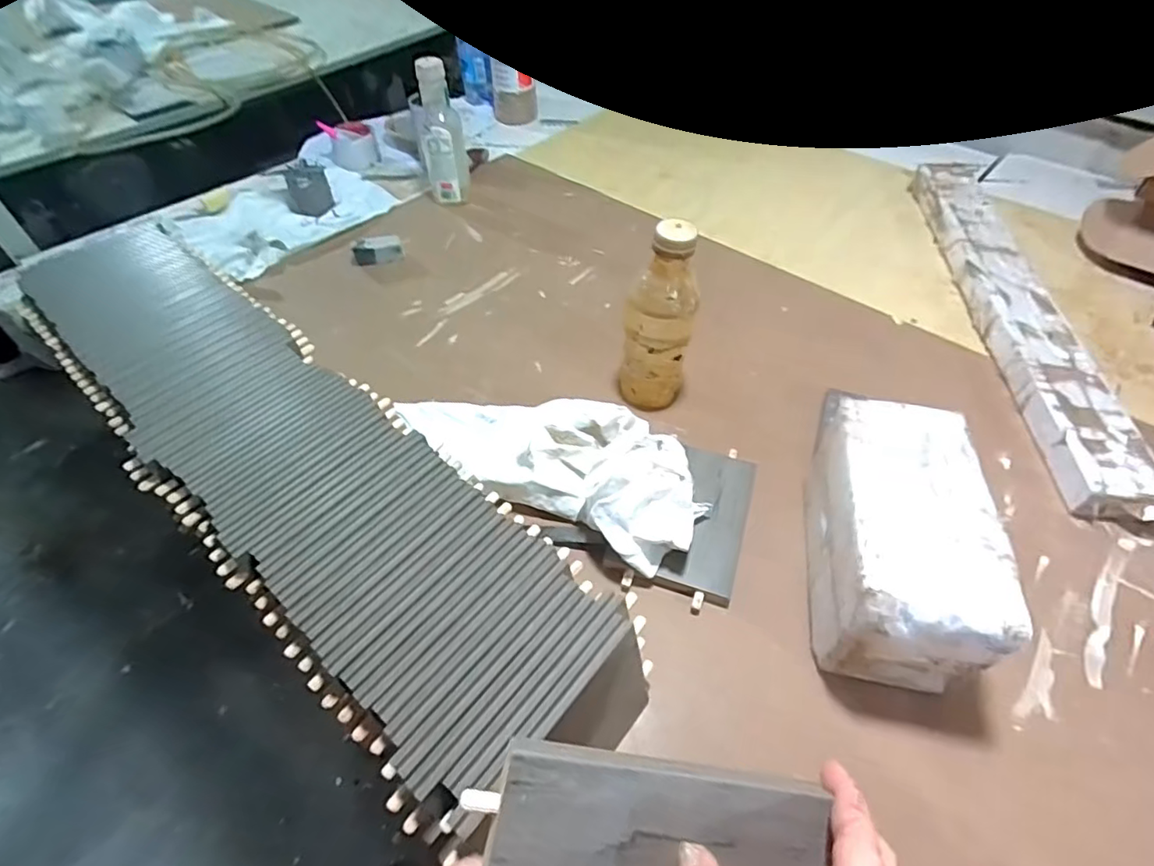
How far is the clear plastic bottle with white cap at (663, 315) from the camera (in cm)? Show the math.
Edges: (679, 219), (641, 409)
Actual span ≈ 19.9 cm
Apparent span = √((679 - 641)² + (409 - 219)²) = 194 px
Focal length ≈ 570 px
Distance = focal length · actual span / apparent span = 570 · 19.9 / 194 = 58.5 cm
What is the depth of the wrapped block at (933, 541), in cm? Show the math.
Edges: (918, 404), (918, 692)
Actual span ≈ 23.7 cm
Apparent span = 692 - 404 = 288 px
Distance = focal length · actual span / apparent span = 570 · 23.7 / 288 = 46.9 cm
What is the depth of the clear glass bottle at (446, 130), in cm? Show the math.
Edges: (423, 56), (455, 204)
Actual span ≈ 23.5 cm
Apparent span = √((455 - 423)² + (204 - 56)²) = 151 px
Distance = focal length · actual span / apparent span = 570 · 23.5 / 151 = 88.7 cm
